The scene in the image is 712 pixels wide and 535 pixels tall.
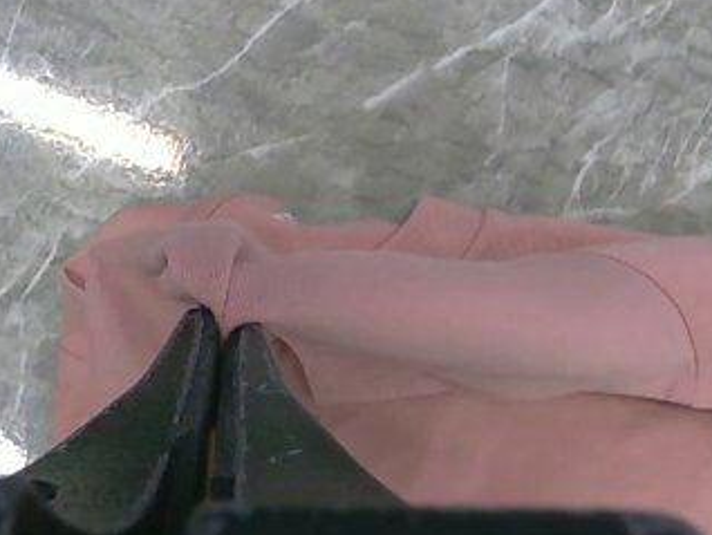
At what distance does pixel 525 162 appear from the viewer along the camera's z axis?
32.2 centimetres

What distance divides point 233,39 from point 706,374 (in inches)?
7.66

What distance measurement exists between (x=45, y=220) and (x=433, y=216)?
0.131m

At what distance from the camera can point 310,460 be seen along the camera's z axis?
8.6 centimetres

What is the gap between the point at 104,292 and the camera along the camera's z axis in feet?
0.910

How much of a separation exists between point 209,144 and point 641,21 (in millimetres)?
167

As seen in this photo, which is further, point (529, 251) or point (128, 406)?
point (529, 251)

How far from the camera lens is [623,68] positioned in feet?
1.085

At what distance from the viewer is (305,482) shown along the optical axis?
80 mm

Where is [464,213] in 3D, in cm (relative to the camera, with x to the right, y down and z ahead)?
(3.7, -1.9, 31.0)

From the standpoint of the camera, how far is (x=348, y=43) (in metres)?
0.304

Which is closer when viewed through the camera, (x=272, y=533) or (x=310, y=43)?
(x=272, y=533)

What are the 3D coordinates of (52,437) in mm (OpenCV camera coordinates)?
(-101, 57, 285)

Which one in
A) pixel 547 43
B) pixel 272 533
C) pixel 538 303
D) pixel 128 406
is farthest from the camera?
pixel 547 43

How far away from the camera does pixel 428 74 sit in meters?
0.312

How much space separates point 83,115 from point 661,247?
20.3 centimetres

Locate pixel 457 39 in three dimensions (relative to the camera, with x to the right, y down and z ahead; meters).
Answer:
(0.036, -0.081, 0.314)

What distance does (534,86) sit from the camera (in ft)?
1.057

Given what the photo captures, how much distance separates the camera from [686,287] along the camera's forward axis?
306 mm

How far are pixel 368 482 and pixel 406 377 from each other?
197 millimetres

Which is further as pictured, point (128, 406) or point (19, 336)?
point (19, 336)

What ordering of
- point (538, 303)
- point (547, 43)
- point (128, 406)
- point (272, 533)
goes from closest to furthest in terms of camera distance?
point (272, 533)
point (128, 406)
point (538, 303)
point (547, 43)

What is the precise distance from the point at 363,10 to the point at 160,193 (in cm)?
9.6
